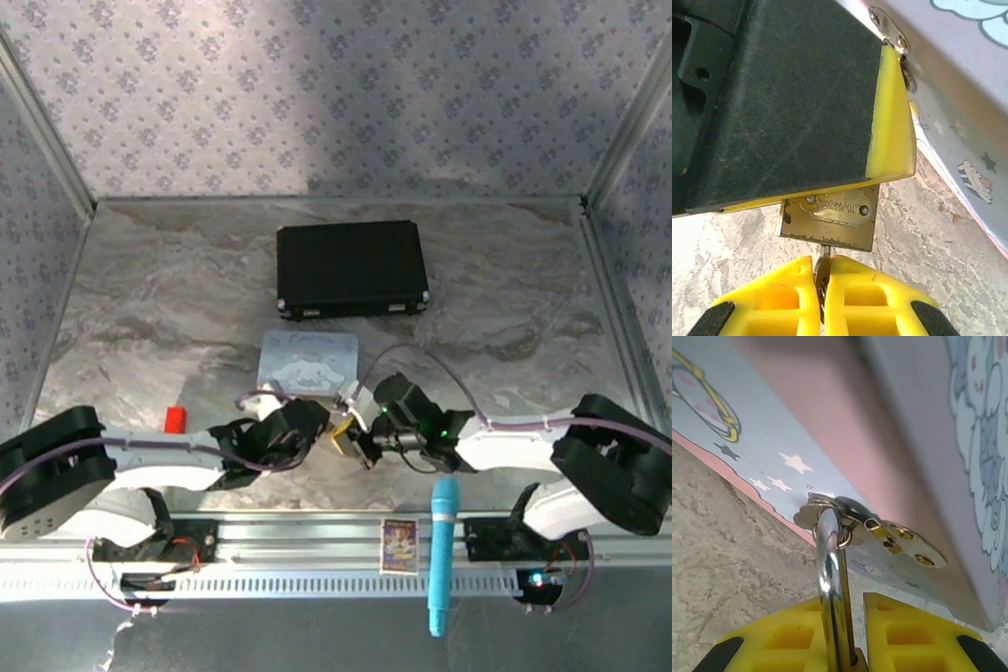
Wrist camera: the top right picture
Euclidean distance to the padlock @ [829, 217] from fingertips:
0.024m
